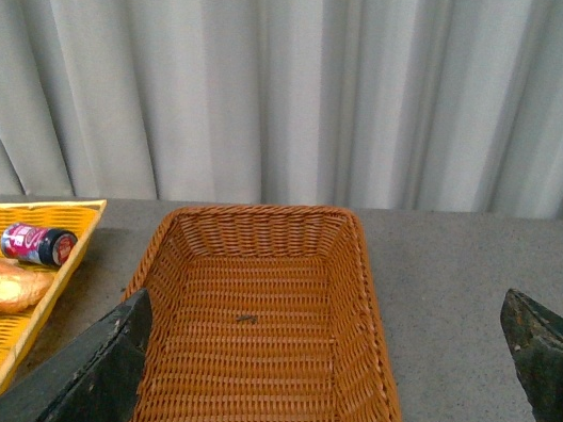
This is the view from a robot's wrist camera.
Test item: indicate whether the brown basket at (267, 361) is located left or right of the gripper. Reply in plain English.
The brown basket at (267, 361) is positioned to the gripper's left.

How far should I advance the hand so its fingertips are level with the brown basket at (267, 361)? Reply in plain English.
The approach-axis offset between the TCP and the brown basket at (267, 361) is 20.1 cm.

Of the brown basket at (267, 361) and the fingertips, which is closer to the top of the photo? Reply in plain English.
The fingertips are nearer the top of the photo than the brown basket at (267, 361).

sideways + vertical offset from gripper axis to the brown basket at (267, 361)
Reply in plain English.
To center the brown basket at (267, 361) on the tool axis, the gripper moves 2.4 cm left and 26.5 cm down.

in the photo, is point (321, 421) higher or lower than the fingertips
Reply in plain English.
In the photo, point (321, 421) appears lower than the fingertips.

